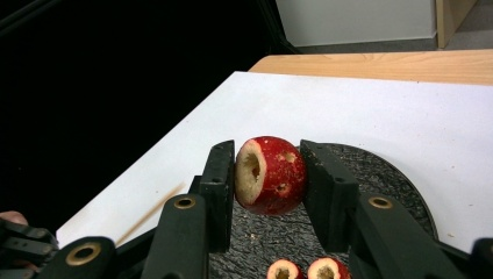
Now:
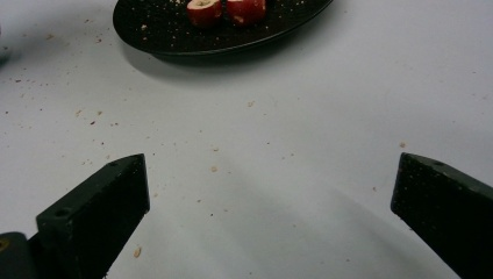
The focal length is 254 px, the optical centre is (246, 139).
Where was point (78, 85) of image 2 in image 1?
out of view
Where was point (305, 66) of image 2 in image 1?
out of view
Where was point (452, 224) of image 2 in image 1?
on the gripper
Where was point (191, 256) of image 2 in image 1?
out of view
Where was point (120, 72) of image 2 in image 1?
out of view
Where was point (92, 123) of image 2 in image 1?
out of view
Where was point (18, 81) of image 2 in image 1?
out of view
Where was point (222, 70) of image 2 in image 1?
out of view
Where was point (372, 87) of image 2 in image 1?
out of view
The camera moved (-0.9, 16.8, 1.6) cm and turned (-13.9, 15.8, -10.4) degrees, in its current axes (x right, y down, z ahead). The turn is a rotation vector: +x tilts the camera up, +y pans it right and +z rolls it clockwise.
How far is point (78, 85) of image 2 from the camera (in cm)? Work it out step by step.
In image 1: out of view, so can't triangulate
Depth by eye ~ 21.1 cm
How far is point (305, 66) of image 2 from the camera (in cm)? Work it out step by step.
In image 1: out of view, so can't triangulate
Depth by eye ~ 18.0 cm
